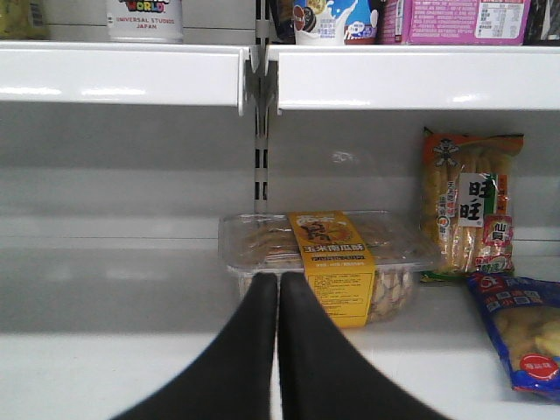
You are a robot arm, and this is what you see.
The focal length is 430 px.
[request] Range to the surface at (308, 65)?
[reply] 216 mm.
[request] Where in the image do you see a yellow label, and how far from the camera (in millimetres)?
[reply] (328, 257), 443 mm
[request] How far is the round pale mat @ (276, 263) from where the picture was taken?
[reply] Not in the image.
